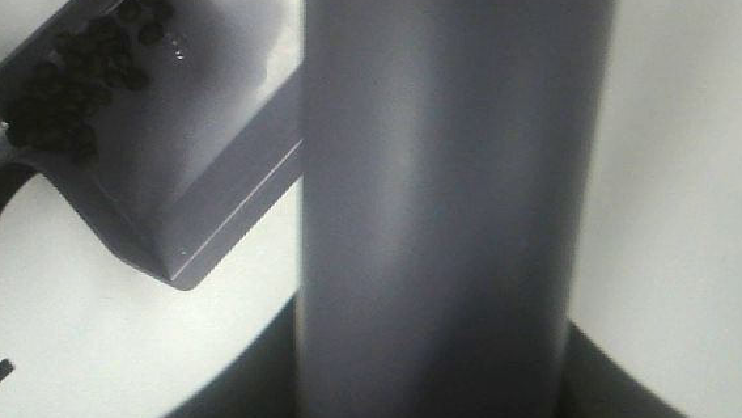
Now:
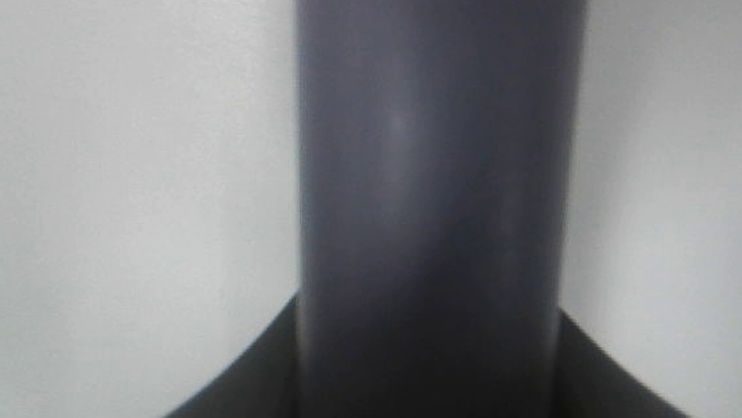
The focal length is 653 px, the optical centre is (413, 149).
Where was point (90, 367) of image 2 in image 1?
[604, 292]
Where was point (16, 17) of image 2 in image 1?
[726, 38]
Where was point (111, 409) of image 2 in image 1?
[596, 332]
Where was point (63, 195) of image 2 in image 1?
[674, 160]
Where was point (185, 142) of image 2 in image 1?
out of view
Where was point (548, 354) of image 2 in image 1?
on the gripper
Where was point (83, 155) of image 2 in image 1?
[707, 137]
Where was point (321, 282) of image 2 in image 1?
on the gripper
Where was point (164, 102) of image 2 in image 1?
out of view
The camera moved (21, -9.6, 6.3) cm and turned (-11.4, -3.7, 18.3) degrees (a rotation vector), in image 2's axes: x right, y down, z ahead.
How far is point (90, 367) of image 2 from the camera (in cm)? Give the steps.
Match in image 1: (604, 292)
Lens distortion: small
Without the rotation = (604, 292) rotated by (11.4, 3.7, -18.3) degrees = (662, 90)
Shift in x = 662 - 90 = 572 px
Pixels from centre = 662 - 413 = 249 px
Depth = (focal length × move right - pixels from centre × move ahead) / shift = (653 × 21 - 249 × 6.3) / 572 = (13713 - 1568.7) / 572 = 12144.3 / 572 = 21.2 cm
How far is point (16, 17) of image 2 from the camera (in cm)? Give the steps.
Match in image 1: (726, 38)
Lens distortion: small
Without the rotation = (726, 38) rotated by (11.4, 3.7, -18.3) degrees = (726, -219)
Shift in x = 726 - 16 = 710 px
Pixels from centre = 726 - 413 = 313 px
Depth = (focal length × move right - pixels from centre × move ahead) / shift = (653 × 21 - 313 × 6.3) / 710 = (13713 - 1971.9) / 710 = 11741.1 / 710 = 16.5 cm
